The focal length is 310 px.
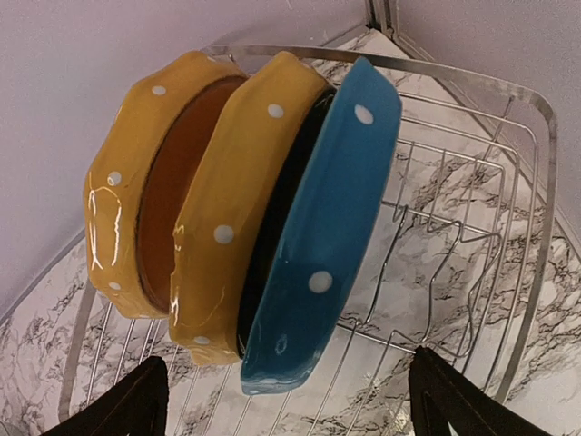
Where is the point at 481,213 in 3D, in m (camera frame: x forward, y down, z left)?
(0.247, -0.002, -0.181)

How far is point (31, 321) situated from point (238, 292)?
557mm

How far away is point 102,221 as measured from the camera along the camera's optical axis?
0.13 m

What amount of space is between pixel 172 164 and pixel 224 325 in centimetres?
7.5

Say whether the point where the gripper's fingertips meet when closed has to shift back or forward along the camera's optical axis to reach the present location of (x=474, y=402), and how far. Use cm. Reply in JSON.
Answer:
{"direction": "back", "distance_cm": 3.7}

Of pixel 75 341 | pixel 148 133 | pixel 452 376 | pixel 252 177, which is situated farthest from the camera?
pixel 75 341

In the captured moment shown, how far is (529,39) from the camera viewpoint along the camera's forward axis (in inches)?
6.88

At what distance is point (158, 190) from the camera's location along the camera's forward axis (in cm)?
13.5

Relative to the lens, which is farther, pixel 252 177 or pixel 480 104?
pixel 480 104

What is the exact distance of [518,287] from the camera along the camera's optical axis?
21.6 cm

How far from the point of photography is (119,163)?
0.13m

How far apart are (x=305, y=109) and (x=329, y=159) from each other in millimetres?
35

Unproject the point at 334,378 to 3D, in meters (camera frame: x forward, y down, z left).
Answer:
(0.251, 0.144, -0.046)

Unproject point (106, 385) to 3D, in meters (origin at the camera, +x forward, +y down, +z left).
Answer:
(0.327, 0.224, 0.233)

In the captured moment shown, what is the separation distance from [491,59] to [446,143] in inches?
4.03

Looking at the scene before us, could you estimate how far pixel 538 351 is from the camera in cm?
19.6

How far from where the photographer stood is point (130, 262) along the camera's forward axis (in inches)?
5.47

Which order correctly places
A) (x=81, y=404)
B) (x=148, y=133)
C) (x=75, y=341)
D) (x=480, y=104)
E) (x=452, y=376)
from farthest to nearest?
(x=81, y=404) > (x=480, y=104) > (x=75, y=341) > (x=148, y=133) > (x=452, y=376)

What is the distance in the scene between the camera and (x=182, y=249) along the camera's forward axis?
104 millimetres

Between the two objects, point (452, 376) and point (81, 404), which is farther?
point (81, 404)

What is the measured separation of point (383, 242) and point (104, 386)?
15.30 inches

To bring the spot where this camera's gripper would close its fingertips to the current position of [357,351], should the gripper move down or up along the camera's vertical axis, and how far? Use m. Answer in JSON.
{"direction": "down", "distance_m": 0.066}

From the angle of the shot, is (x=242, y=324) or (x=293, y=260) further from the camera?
(x=242, y=324)

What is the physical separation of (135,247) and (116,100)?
0.24m

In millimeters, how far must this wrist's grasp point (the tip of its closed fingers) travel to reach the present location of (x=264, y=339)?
14

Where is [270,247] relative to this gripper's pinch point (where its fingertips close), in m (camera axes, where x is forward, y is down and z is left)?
(0.016, -0.041, 0.005)

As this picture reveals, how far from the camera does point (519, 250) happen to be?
0.23m
